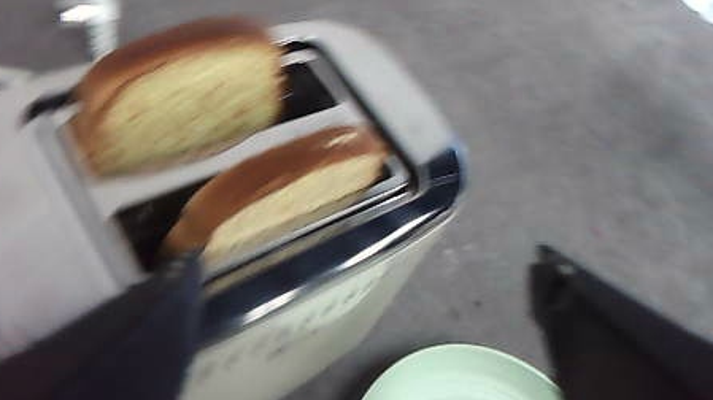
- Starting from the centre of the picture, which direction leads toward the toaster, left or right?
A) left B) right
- A
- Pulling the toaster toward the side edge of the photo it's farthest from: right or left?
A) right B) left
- A
